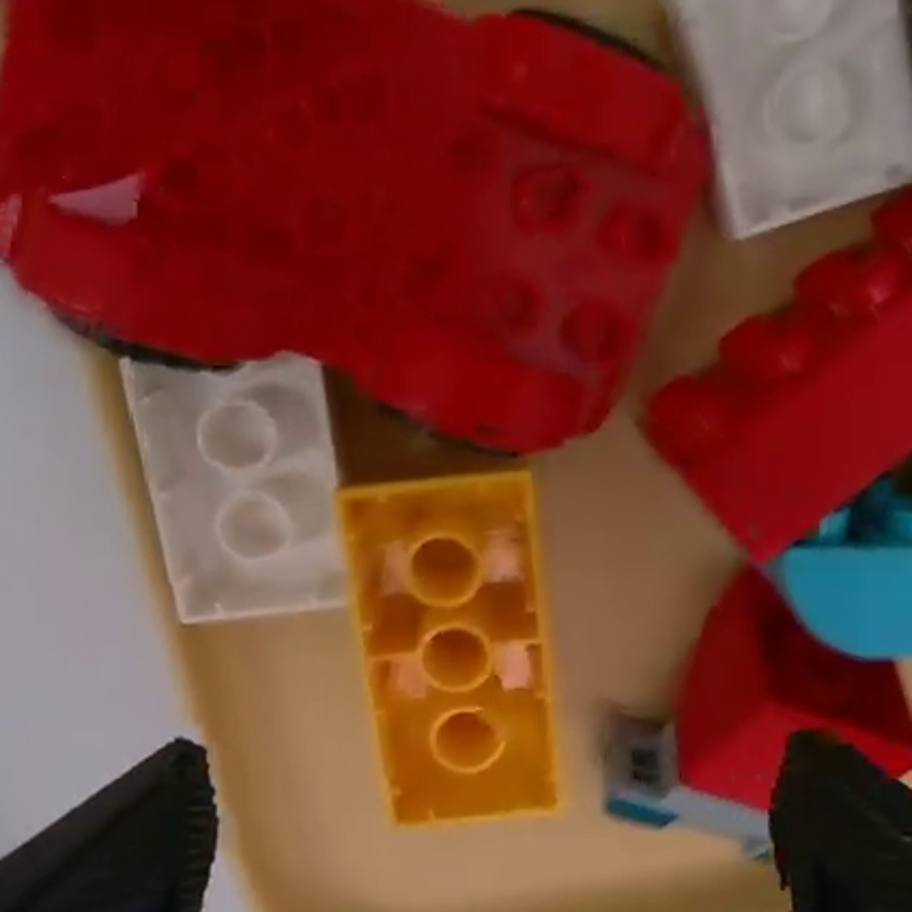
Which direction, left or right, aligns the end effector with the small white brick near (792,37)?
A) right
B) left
A) right
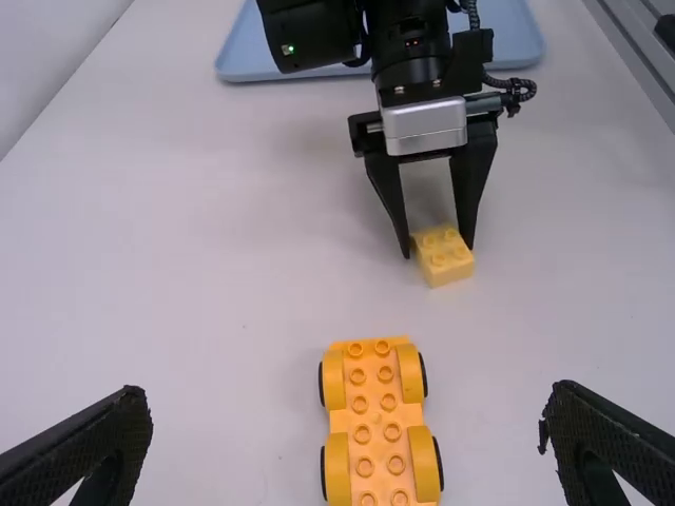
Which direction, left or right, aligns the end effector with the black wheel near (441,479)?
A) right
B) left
A) right
